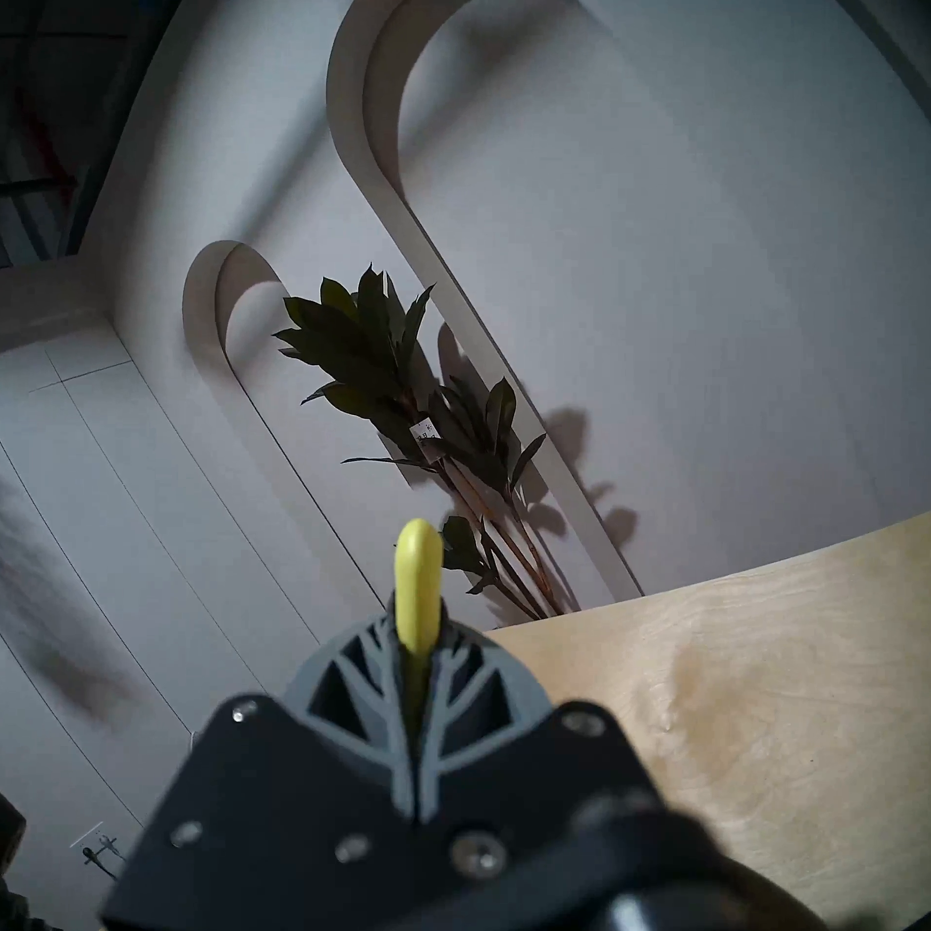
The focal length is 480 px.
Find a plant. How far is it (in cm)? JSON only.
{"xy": [358, 336], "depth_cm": 132.7}
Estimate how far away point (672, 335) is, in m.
1.275
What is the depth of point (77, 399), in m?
2.206
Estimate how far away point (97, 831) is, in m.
1.631
